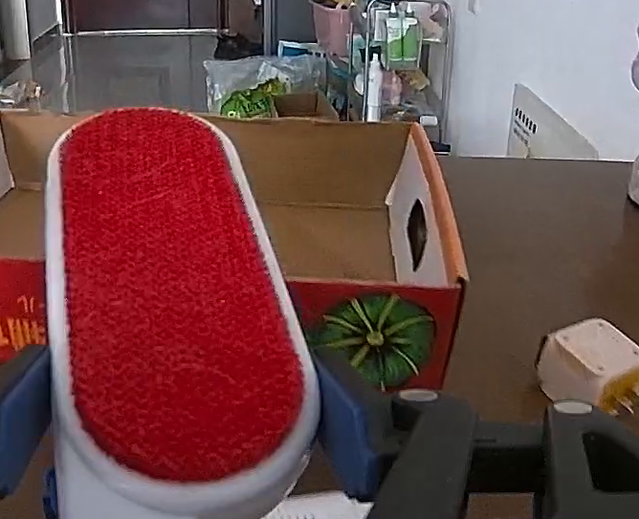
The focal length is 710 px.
### Estimate the distance between the camera and the spot at pixel (616, 141).
108.2 centimetres

### depth check: the spot at pixel (124, 4) beyond the spot at pixel (328, 341)? Write 1 for yes and 0 for no.
1

### The spot at pixel (141, 442) and the spot at pixel (121, 286): which of them is farther from the lens?
the spot at pixel (121, 286)

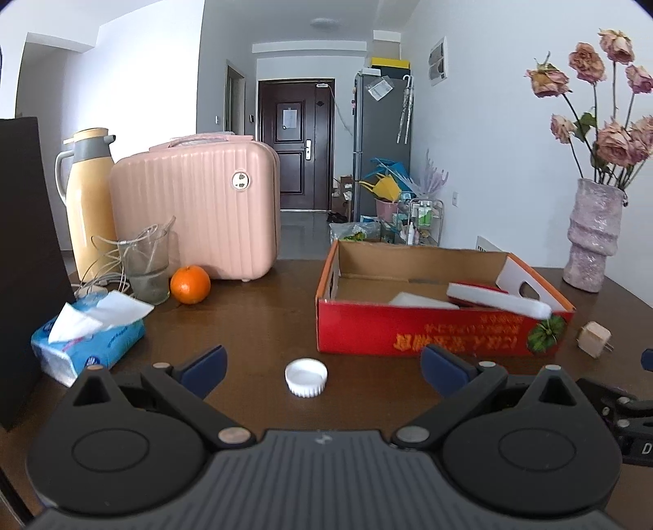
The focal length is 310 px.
### Estimate the distance between the camera and the spot at pixel (221, 28).
231.8 centimetres

### depth check: the spot at pixel (85, 174) beyond the spot at pixel (390, 341)? Write 1 for yes and 0 for no.
1

### The spot at pixel (375, 414) and the spot at pixel (234, 172): which of them is farther from the lens?
the spot at pixel (234, 172)

